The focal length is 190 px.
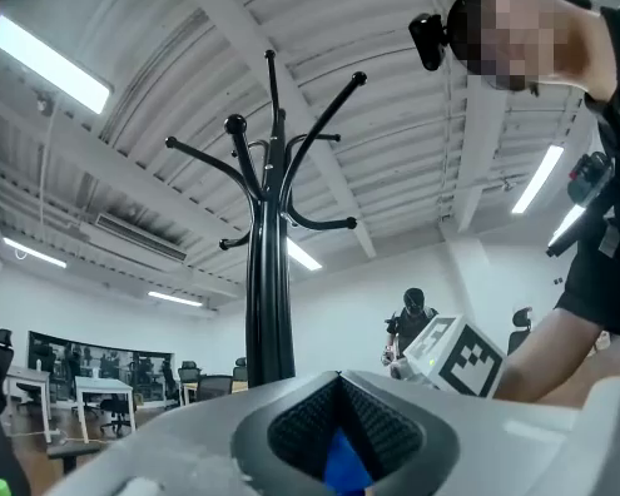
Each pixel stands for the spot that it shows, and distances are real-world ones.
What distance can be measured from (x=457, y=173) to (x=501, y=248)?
159.5 centimetres

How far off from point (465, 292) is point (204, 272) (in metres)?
5.062

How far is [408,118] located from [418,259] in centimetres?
224.3

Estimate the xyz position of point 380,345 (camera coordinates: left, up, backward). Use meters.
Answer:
(-1.139, -1.590, -2.701)

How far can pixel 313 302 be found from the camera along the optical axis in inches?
142.05

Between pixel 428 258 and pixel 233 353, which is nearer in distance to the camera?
pixel 428 258

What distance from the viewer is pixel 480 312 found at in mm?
1987

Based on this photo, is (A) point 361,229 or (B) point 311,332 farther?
(B) point 311,332

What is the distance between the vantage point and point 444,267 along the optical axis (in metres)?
2.675

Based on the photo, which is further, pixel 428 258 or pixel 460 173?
pixel 428 258

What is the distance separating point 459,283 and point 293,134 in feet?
10.201

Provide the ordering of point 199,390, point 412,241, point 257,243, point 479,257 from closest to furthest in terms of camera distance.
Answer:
point 257,243 < point 199,390 < point 479,257 < point 412,241

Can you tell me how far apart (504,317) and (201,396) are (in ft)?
14.365

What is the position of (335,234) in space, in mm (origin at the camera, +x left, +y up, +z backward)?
(-422, 228, -3200)

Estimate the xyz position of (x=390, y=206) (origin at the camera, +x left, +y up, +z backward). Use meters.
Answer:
(-1.158, 0.644, -2.626)

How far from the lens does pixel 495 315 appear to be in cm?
187.7

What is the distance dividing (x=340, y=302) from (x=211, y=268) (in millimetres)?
2800

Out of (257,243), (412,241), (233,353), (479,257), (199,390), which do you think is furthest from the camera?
(233,353)

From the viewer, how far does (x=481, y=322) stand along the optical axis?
192.6cm

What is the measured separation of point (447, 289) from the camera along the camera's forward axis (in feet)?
8.247

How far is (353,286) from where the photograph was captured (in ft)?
10.955

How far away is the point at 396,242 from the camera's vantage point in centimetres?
324.3

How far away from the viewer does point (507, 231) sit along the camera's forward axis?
2.300 meters
